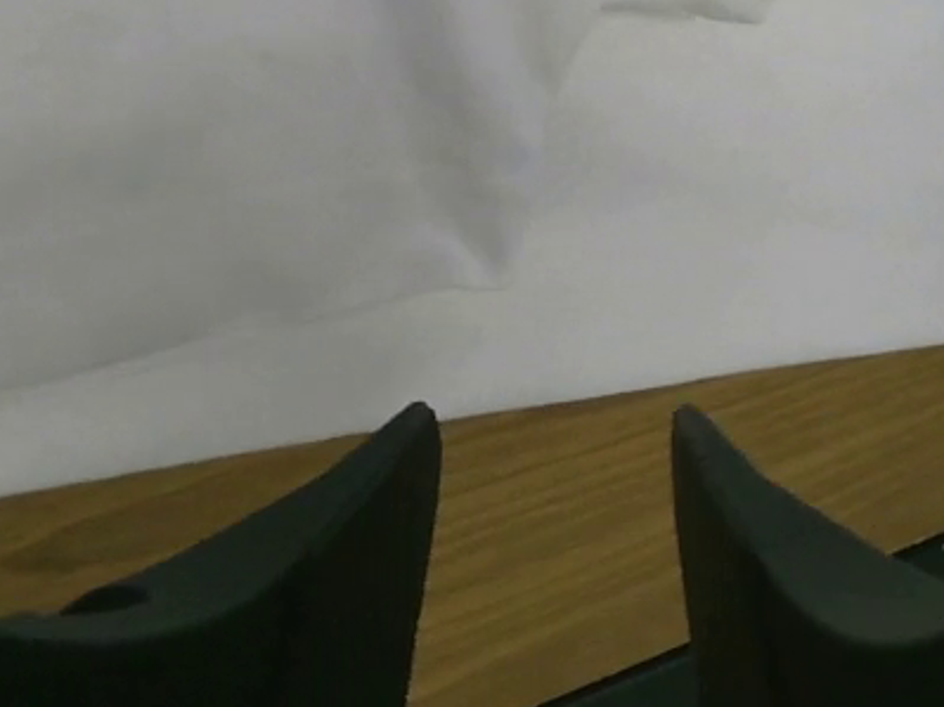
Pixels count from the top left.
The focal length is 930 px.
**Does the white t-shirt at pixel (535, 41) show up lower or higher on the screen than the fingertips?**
higher

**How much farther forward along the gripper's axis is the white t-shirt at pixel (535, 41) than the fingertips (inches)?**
3.1 inches

